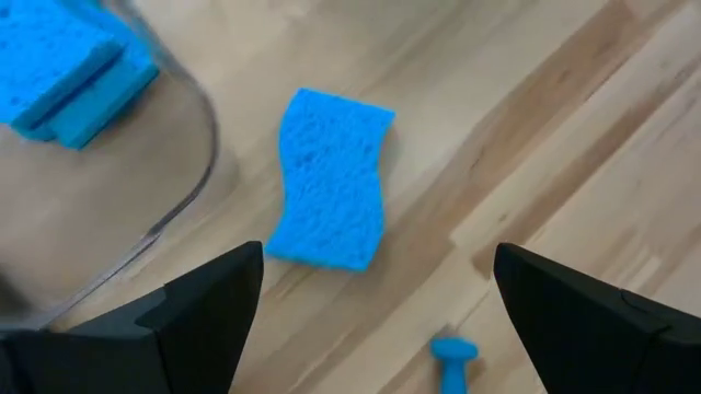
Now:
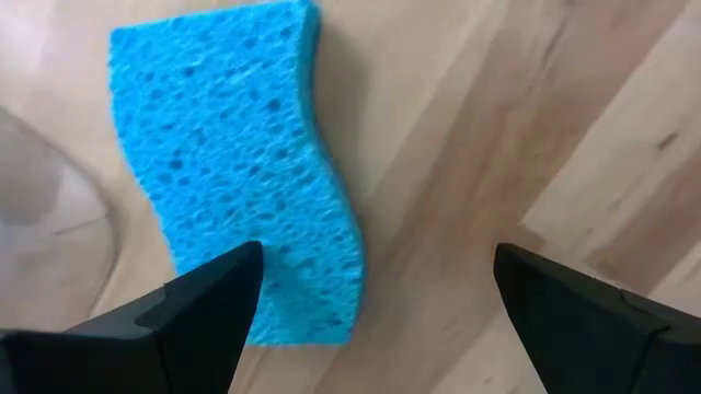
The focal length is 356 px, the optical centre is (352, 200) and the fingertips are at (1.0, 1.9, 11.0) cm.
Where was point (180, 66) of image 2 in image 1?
[329, 116]
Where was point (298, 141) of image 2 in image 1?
[372, 168]
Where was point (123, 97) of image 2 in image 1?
[291, 119]
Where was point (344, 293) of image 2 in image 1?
[371, 244]
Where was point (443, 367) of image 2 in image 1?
[398, 300]
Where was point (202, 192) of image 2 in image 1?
[317, 175]
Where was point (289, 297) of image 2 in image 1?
[344, 239]
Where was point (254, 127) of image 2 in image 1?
[355, 155]
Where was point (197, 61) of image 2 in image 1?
[339, 118]
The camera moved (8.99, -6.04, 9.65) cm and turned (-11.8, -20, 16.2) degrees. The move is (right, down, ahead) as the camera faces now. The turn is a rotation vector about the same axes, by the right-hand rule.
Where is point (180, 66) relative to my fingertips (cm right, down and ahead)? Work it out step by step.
Match in image 1: (329, 116)
Lens distortion: small
With the camera's turn undone = (329, 116) rotated by (11.8, 20, -16.2) degrees = (421, 23)
Shift in x = 421 - 180 = 241 px
Pixels from centre = 421 - 352 = 69 px
Depth = (focal length · move right - pixels from centre · move ahead) / shift = (356 · 8.99 - 69 · 9.65) / 241 = (3200.44 - 665.85) / 241 = 2534.59 / 241 = 10.5 cm
Right of the camera = (x - centre x) · depth / focal length = (180 - 352) · 10.5 / 356 = -5.1 cm
Down from the camera = (y - centre y) · depth / focal length = (66 - 200) · 10.5 / 356 = -4.0 cm
From the fingertips = (right, down, depth) - fingertips = (-5.1, -4.0, 10.5) - (1.0, 1.9, 11.0) = (-6.1, -5.9, -0.5) cm
Is that point where the fingertips would close? no
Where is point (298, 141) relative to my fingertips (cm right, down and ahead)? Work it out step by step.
Match in image 1: (372, 168)
Lens distortion: small
With the camera's turn undone = (372, 168) rotated by (11.8, 20, -16.2) degrees = (484, 62)
Shift in x = 484 - 298 = 186 px
Pixels from centre = 484 - 352 = 132 px
Depth = (focal length · move right - pixels from centre · move ahead) / shift = (356 · 8.99 - 132 · 9.65) / 186 = (3200.44 - 1273.8) / 186 = 1926.64 / 186 = 10.4 cm
Right of the camera = (x - centre x) · depth / focal length = (298 - 352) · 10.4 / 356 = -1.6 cm
Down from the camera = (y - centre y) · depth / focal length = (141 - 200) · 10.4 / 356 = -1.7 cm
From the fingertips = (right, down, depth) - fingertips = (-1.6, -1.7, 10.4) - (1.0, 1.9, 11.0) = (-2.6, -3.6, -0.6) cm
Is that point where the fingertips would close? no
